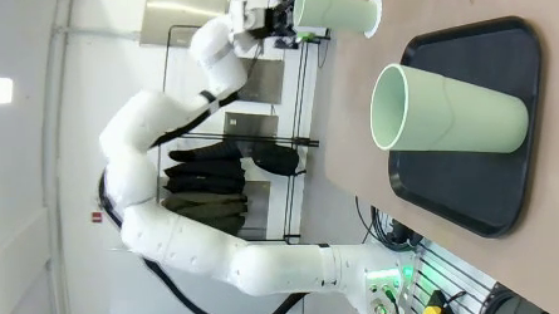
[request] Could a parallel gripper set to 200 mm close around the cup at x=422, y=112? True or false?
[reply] true
